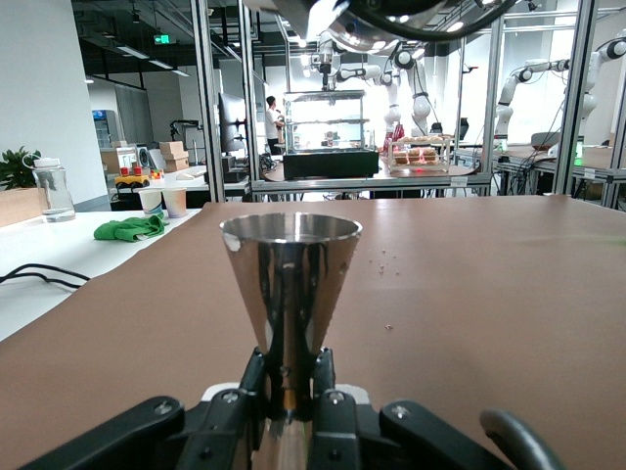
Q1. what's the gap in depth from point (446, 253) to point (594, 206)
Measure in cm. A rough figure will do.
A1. 35 centimeters

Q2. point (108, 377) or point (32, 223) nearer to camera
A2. point (108, 377)

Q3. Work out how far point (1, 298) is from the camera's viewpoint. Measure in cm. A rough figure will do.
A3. 61 centimeters

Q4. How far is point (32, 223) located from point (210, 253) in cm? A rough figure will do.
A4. 78 centimeters

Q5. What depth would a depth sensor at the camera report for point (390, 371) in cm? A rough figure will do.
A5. 38 centimeters

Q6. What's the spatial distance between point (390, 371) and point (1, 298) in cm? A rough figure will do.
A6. 63 centimeters

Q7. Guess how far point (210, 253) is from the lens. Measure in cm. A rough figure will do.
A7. 78 centimeters

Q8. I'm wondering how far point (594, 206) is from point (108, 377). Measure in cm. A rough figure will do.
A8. 124 centimeters

